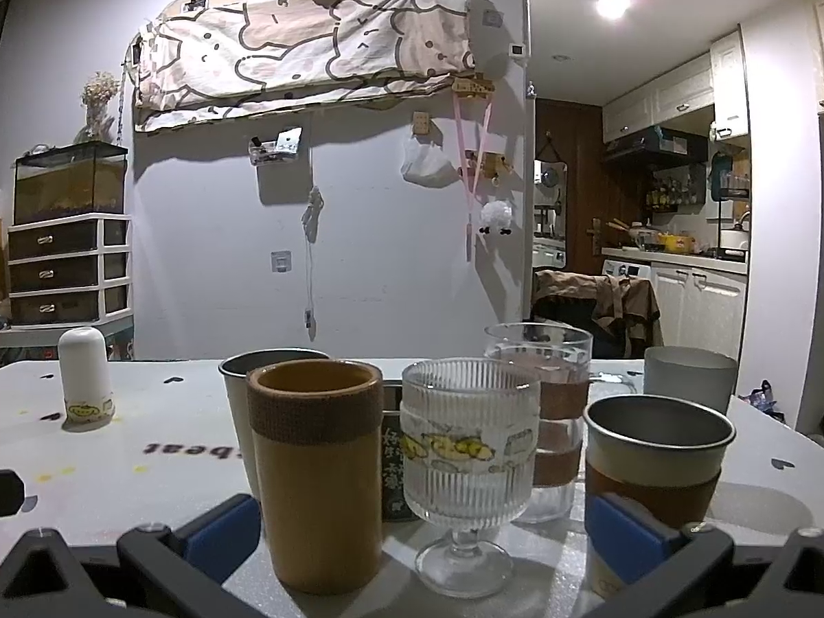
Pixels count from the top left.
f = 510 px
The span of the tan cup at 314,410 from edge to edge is 66 millimeters.
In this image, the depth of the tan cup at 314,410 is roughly 237 millimeters.
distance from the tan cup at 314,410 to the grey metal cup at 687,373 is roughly 255 millimeters
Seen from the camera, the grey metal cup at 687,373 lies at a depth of 331 millimeters.
